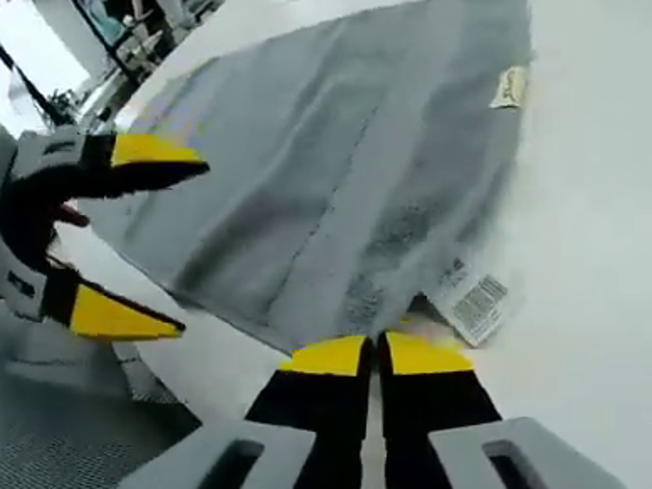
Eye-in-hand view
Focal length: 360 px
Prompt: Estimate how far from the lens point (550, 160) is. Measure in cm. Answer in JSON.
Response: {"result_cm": 14.3}

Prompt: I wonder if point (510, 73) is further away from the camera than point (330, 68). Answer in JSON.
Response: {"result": false}

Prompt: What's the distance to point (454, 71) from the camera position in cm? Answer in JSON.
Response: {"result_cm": 20.9}

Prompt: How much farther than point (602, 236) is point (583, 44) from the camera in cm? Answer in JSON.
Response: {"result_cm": 4.3}

